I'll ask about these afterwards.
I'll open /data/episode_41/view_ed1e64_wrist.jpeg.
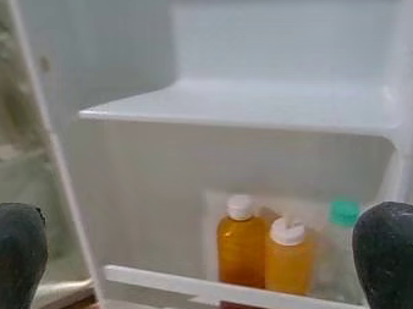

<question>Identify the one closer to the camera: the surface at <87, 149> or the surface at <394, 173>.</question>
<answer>The surface at <394, 173>.</answer>
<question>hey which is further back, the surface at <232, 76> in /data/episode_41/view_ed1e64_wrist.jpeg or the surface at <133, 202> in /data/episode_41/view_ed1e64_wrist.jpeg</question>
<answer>The surface at <133, 202> in /data/episode_41/view_ed1e64_wrist.jpeg.</answer>
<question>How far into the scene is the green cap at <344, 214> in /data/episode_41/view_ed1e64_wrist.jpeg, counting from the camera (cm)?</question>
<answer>53.2 cm.</answer>
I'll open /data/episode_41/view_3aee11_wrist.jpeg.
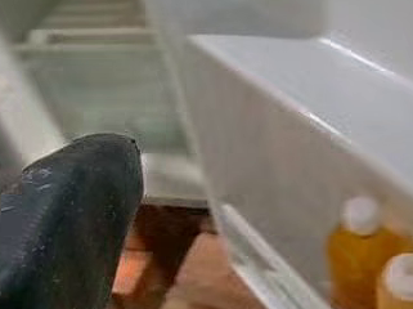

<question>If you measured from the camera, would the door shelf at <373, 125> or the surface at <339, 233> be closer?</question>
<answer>The door shelf at <373, 125>.</answer>
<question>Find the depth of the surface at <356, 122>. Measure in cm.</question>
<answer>33.9 cm.</answer>
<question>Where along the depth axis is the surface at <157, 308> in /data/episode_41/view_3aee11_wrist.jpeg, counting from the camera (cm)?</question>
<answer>101.1 cm.</answer>
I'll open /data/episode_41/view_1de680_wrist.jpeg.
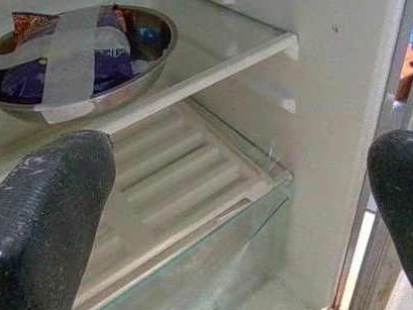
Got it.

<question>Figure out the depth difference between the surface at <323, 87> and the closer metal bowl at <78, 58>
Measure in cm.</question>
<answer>7.1 cm.</answer>
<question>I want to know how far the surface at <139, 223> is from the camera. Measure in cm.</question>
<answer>44.4 cm.</answer>
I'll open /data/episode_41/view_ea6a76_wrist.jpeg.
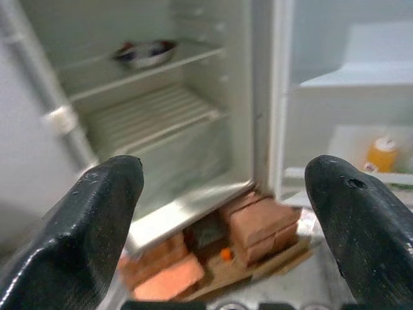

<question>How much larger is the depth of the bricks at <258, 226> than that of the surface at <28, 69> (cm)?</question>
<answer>41.5 cm.</answer>
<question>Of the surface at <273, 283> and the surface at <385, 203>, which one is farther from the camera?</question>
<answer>The surface at <273, 283>.</answer>
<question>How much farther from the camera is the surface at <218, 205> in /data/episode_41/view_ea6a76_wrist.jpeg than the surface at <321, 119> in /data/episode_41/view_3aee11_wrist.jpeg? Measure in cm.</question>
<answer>46.7 cm.</answer>
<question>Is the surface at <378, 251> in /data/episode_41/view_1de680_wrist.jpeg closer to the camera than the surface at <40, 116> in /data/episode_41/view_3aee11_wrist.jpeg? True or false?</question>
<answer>True.</answer>
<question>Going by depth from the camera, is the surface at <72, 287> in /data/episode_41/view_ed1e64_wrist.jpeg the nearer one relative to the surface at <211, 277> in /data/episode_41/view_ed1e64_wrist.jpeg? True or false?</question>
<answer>False.</answer>
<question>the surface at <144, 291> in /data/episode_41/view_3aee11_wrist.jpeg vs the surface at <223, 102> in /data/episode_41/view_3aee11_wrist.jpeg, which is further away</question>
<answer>The surface at <144, 291> in /data/episode_41/view_3aee11_wrist.jpeg.</answer>
